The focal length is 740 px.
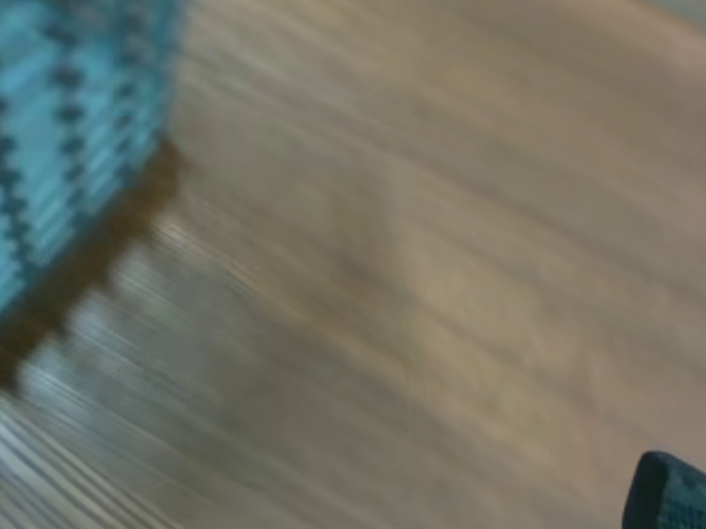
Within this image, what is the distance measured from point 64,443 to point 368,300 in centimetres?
18.1

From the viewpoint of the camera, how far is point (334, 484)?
37.7 cm

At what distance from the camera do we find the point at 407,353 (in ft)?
1.37

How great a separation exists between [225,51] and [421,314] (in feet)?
0.72

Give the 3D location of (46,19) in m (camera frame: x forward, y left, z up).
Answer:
(0.213, 0.094, 0.075)

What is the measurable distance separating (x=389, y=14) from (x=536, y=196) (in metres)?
0.17

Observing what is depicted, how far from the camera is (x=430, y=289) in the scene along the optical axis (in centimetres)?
43.9

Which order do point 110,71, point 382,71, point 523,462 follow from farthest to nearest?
point 382,71 → point 523,462 → point 110,71

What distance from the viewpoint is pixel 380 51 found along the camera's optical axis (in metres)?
0.52

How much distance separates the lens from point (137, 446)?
36.0cm

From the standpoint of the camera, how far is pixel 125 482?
0.35 meters

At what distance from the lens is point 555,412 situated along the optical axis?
423mm

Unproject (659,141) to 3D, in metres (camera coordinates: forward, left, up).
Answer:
(0.534, -0.209, 0.085)

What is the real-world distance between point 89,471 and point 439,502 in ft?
0.58

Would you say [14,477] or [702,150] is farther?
[702,150]

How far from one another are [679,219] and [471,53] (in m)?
0.18

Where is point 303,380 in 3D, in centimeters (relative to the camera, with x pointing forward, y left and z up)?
(39.7, 2.8, -6.2)

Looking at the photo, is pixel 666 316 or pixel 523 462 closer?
pixel 523 462

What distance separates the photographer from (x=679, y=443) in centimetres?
43.3

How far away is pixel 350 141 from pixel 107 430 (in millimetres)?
232

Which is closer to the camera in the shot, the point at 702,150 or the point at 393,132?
the point at 393,132

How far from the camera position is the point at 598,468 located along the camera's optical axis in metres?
0.41

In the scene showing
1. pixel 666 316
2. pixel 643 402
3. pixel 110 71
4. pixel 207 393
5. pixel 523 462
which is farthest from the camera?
pixel 666 316
